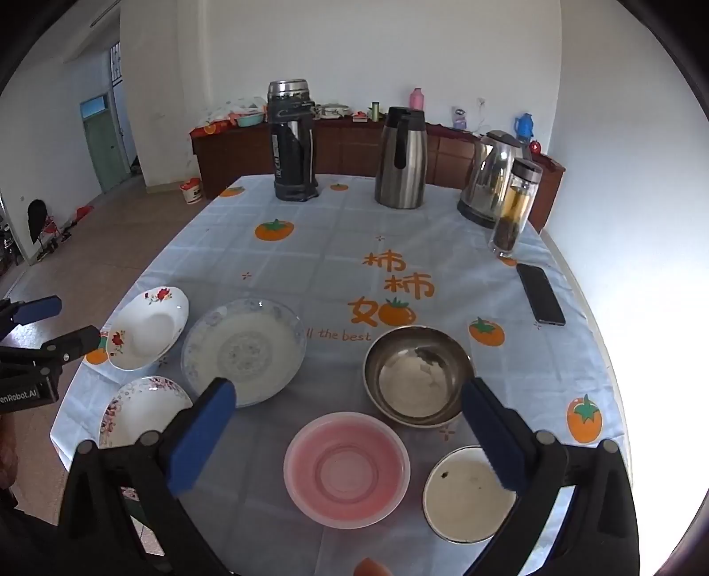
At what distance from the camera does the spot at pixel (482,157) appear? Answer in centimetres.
approx. 53.2 cm
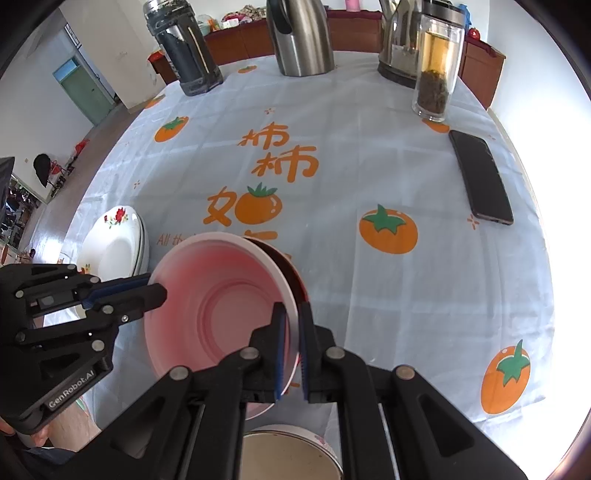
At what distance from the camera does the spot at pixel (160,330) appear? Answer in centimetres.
approx. 13.9 cm
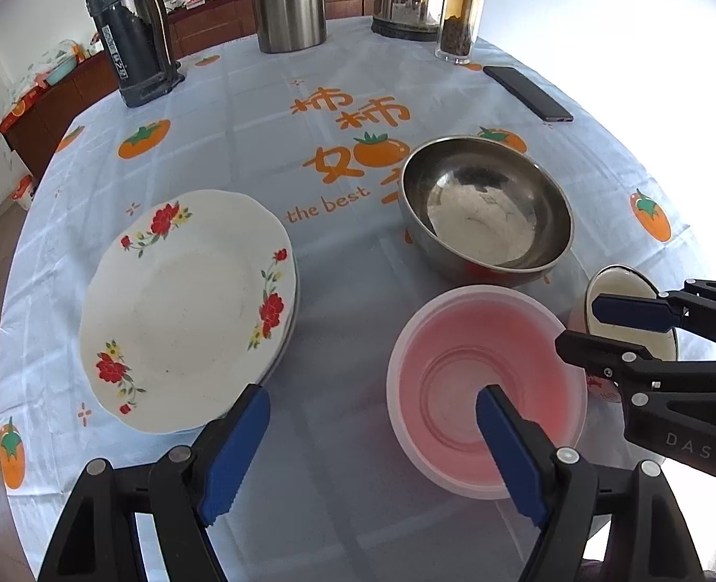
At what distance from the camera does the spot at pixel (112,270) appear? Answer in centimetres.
approx. 20.3 cm
